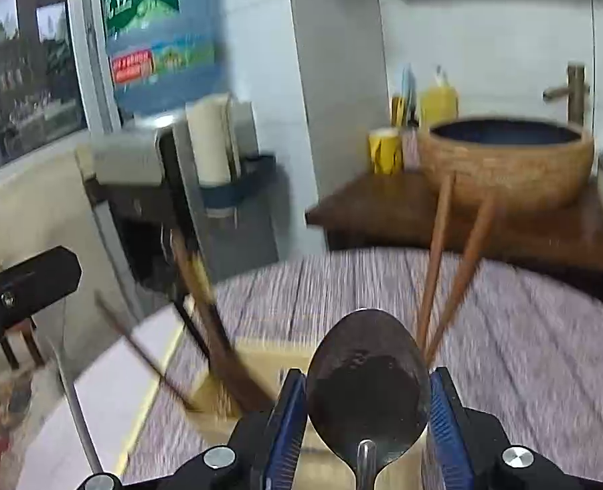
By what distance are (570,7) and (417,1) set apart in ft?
1.373

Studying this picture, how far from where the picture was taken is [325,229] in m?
0.902

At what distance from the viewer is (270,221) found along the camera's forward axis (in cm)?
108.5

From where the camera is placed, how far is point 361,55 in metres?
1.012

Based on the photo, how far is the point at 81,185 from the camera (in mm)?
973

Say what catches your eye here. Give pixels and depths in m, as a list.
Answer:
- purple streaked cloth [535, 379]: 0.368 m
- dark wooden counter [361, 218]: 0.833 m
- woven-look brown basin [508, 161]: 0.636 m
- dark shiny oval steel spoon [369, 399]: 0.105 m

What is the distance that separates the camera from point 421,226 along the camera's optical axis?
29.76 inches

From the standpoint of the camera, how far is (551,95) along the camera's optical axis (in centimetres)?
76.6

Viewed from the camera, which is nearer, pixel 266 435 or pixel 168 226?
pixel 266 435

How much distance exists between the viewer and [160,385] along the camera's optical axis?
1.562ft

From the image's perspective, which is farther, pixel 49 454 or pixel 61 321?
pixel 49 454

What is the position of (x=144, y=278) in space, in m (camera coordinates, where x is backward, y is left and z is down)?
(-1.096, 0.444, 0.087)

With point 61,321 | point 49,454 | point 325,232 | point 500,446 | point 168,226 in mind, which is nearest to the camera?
point 500,446

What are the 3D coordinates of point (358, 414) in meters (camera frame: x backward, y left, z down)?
(-0.106, -0.015, 0.046)

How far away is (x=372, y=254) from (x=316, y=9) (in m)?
0.592

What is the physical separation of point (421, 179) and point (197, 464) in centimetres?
99.0

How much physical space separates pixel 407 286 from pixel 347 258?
0.439 feet

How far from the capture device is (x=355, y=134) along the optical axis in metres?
1.046
